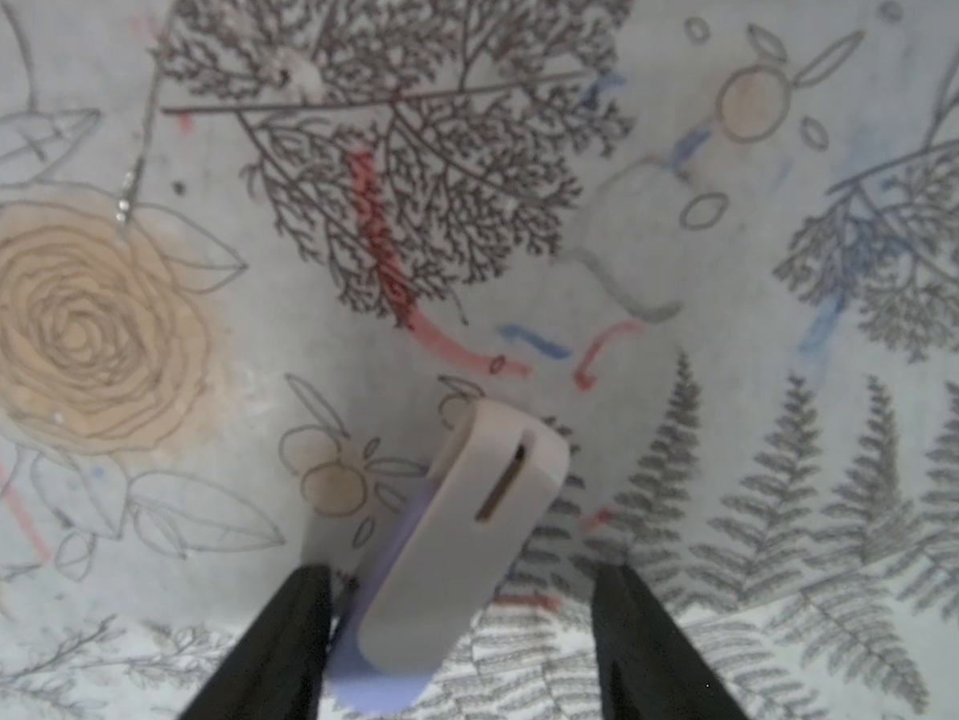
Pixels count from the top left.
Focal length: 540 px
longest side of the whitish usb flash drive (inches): 2.2
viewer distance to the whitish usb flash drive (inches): 3.2
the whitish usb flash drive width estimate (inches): 0.7
